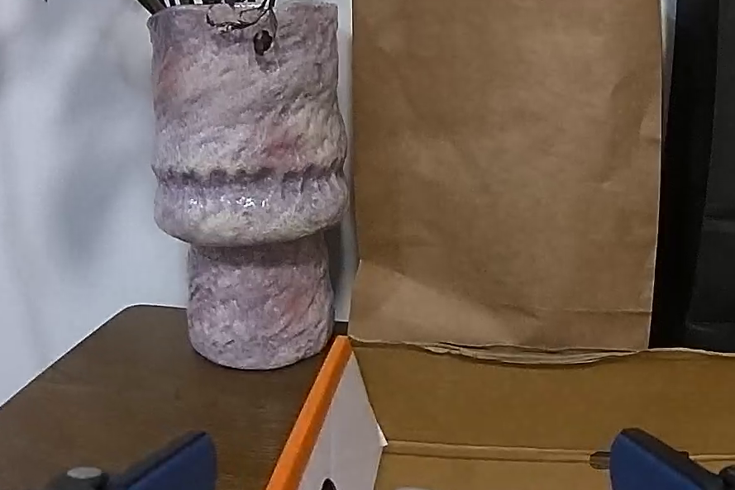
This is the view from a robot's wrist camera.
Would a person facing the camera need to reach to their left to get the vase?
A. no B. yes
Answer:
A
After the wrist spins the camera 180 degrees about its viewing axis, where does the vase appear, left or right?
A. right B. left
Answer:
A
